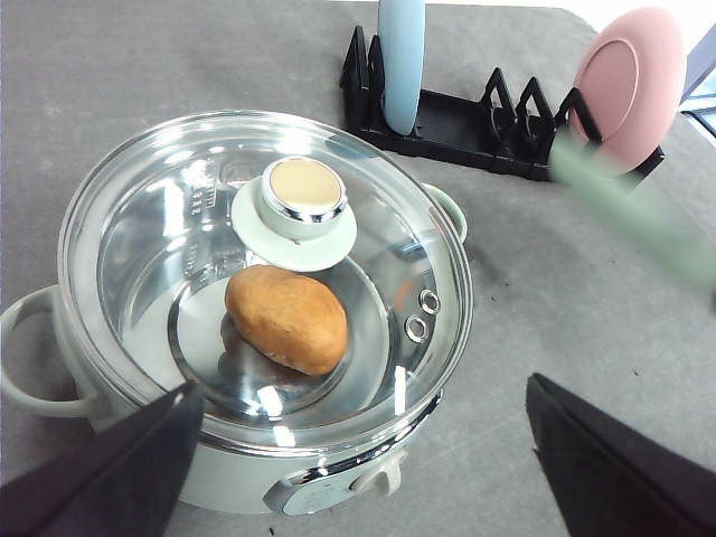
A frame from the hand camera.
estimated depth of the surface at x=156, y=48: 0.604 meters
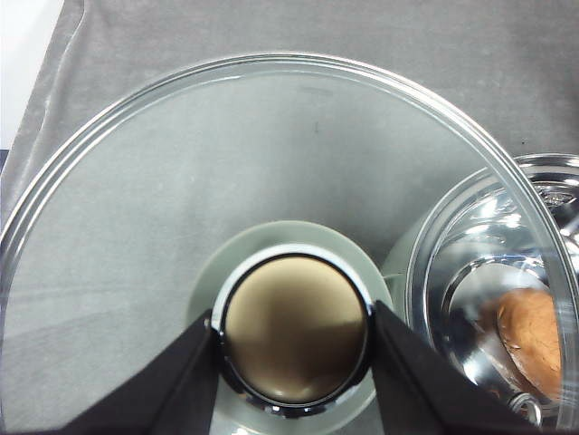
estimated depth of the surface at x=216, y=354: 0.104 meters
